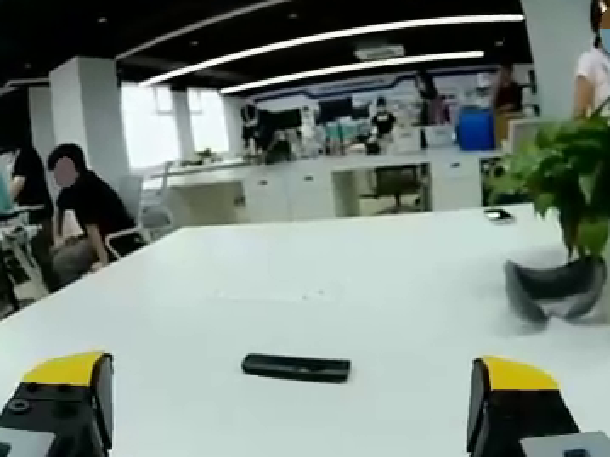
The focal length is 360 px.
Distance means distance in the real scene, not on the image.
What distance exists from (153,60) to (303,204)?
9.583ft

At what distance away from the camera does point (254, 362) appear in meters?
0.482

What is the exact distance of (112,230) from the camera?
205.4cm

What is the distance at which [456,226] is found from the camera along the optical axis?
3.143 ft

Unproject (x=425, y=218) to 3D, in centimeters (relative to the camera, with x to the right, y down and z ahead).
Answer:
(37.6, -2.6, 107.7)

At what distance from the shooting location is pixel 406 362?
0.450 meters

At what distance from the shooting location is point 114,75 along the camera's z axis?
138.41 inches

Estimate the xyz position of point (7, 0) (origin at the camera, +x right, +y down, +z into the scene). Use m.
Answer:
(-2.384, -1.747, 1.667)

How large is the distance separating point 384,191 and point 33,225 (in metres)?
3.131

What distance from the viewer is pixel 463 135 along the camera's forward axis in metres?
2.673

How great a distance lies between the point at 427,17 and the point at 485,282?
3892mm

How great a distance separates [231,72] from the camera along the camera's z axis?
4.312 m

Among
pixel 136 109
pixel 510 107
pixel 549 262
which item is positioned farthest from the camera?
pixel 136 109

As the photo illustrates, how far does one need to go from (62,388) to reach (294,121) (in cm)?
414.8

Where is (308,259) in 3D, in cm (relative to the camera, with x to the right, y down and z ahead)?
(0.9, 7.7, 89.4)

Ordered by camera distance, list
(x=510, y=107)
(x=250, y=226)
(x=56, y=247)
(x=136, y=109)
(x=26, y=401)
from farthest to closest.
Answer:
1. (x=136, y=109)
2. (x=510, y=107)
3. (x=56, y=247)
4. (x=250, y=226)
5. (x=26, y=401)

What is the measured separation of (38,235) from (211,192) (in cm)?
171.6

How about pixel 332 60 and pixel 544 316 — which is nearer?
pixel 544 316

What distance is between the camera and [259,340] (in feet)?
1.834

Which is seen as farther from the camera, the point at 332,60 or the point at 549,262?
the point at 332,60

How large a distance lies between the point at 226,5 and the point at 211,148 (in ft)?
6.066

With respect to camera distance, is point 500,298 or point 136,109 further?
point 136,109

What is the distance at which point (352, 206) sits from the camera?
10.682 feet
